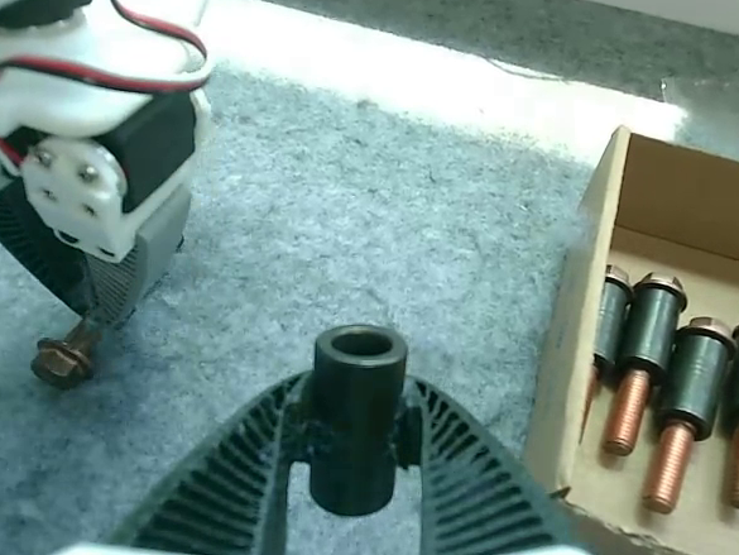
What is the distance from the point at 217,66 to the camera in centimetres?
31.8

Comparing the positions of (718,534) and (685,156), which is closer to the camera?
(718,534)

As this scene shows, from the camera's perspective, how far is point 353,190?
26.5 cm

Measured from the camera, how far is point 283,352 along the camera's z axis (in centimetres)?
21.2

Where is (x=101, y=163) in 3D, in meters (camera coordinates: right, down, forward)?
(-0.060, -0.025, 0.130)

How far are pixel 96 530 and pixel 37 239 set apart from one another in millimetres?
90

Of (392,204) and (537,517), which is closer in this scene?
(537,517)

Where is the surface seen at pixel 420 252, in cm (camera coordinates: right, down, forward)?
(2.2, -1.1, 24.4)

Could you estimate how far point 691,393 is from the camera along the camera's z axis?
18.9 centimetres

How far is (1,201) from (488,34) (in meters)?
0.291

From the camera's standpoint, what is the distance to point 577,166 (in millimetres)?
284

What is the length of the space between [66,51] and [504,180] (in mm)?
197

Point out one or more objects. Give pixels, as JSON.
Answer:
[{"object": "black sleeve", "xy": [361, 355]}]

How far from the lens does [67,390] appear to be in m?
0.199

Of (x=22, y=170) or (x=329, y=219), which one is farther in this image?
(x=329, y=219)

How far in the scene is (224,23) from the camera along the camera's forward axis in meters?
0.345

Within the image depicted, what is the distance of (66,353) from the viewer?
0.192 m

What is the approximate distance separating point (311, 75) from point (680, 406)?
0.245 meters
